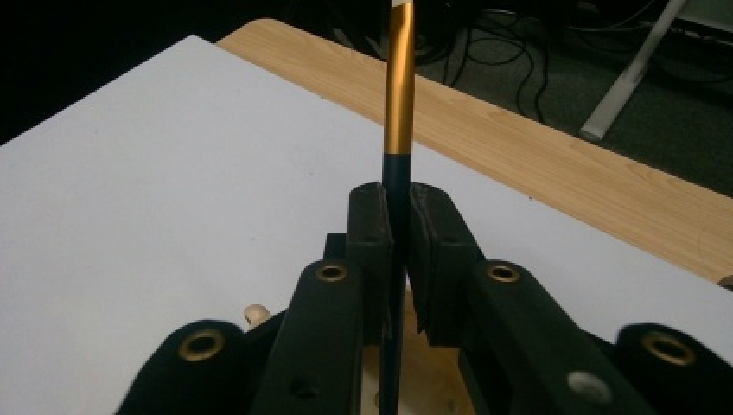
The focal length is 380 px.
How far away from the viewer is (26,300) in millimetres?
247

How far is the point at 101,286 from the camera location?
9.80 inches

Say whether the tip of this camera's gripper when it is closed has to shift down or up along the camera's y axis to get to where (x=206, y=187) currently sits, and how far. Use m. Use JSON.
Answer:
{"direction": "up", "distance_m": 0.022}

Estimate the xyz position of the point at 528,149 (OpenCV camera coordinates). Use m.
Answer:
(0.139, -0.049, 0.320)

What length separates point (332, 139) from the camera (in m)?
0.32

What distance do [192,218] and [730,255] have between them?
376 millimetres

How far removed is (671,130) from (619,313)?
54.40 inches

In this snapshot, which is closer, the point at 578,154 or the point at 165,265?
the point at 165,265

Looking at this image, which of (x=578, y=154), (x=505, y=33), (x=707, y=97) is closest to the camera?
(x=578, y=154)

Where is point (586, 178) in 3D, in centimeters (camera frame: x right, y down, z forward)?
(17.6, -2.3, 29.7)

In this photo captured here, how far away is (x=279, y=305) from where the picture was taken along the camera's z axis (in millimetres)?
233

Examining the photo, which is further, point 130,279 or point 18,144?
point 18,144

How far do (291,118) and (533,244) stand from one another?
0.22m

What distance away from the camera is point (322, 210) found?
0.27 metres

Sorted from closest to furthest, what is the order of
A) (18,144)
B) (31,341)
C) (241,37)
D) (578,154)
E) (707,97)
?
(31,341) < (578,154) < (18,144) < (241,37) < (707,97)

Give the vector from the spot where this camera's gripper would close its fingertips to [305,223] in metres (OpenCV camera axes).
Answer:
(-0.052, 0.005, 0.155)

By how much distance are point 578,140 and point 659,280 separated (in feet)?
0.46

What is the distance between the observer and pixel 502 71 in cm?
145.7

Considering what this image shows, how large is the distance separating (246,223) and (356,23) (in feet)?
4.25

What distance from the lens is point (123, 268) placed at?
255 millimetres

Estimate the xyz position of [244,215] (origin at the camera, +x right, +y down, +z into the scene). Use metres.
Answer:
(-0.089, 0.006, 0.275)

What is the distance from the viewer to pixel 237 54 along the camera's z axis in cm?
43.4

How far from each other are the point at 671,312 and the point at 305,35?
1.426 ft

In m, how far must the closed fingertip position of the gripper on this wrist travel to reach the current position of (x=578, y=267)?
0.18

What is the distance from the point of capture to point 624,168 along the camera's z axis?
301 mm

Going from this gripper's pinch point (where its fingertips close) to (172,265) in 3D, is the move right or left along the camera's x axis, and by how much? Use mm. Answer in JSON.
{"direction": "left", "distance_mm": 141}

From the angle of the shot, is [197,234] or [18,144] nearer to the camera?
[197,234]
